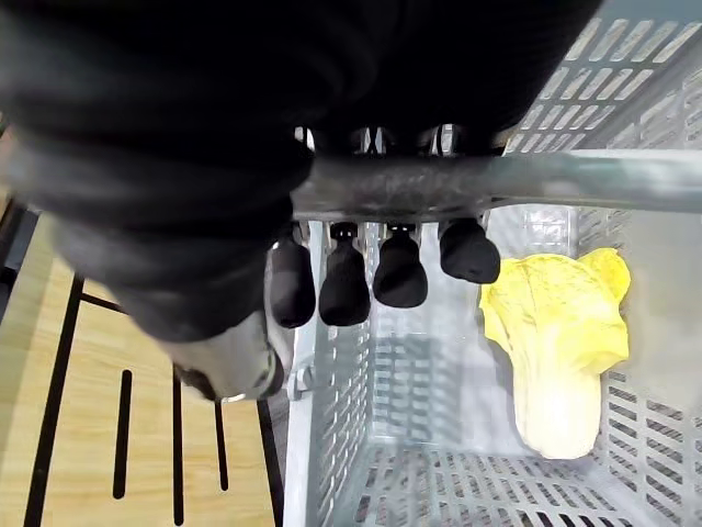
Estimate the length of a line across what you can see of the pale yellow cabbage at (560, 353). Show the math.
Real size ≈ 17.0 cm
Endpoints: (551, 254), (571, 458)
Size in the image = √((571 − 551)² + (458 − 254)²) = 205 px
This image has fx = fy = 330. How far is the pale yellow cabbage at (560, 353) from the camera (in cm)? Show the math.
Distance = focal length × real size / size in the image = 330 × 17.0 / 205 = 27.4 cm
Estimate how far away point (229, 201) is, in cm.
5.2
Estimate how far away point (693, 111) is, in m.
0.191
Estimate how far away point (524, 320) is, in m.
0.284
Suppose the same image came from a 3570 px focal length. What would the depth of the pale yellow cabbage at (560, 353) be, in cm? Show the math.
Distance = focal length × real size / size in the image = 3570 × 17.0 / 205 = 296.0 cm
